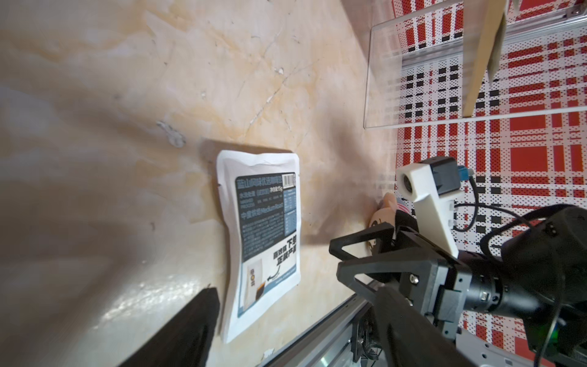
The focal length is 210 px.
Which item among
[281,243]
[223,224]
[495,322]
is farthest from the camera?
[495,322]

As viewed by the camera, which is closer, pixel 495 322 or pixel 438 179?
pixel 438 179

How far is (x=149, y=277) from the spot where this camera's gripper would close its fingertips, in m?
0.079

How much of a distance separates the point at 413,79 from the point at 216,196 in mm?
896

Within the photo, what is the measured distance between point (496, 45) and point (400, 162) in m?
0.596

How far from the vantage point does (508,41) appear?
0.640 meters

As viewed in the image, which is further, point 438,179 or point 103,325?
point 438,179

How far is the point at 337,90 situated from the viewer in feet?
0.970

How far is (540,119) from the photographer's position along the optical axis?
57.6 cm

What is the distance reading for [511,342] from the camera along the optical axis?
1.748 ft

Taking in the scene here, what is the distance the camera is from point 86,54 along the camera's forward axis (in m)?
0.087

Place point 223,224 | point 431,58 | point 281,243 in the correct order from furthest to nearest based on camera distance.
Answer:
point 431,58
point 281,243
point 223,224

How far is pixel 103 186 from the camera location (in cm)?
9.3

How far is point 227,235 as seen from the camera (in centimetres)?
14.8

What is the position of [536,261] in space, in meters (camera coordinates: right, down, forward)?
(0.204, 0.063, 0.174)

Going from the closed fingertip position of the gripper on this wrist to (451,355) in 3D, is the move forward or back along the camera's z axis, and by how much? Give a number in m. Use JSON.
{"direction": "back", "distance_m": 0.039}

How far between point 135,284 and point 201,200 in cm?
5.1

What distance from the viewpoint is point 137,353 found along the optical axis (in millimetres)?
60

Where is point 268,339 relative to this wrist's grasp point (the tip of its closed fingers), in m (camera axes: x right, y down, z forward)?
(-0.025, 0.086, 0.094)

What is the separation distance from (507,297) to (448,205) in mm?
93

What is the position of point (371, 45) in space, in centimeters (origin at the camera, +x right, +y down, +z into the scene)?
(15.4, -26.3, 42.6)

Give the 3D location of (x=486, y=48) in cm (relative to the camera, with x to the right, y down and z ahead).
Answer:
(17.8, -11.6, 19.2)

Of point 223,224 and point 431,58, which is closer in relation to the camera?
point 223,224

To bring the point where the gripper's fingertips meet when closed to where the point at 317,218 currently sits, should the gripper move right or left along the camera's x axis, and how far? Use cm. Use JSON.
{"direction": "right", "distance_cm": 2.7}

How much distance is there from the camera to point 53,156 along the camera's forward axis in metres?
0.080

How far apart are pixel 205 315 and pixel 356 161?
32.9 centimetres

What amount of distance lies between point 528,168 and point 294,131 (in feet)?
2.428
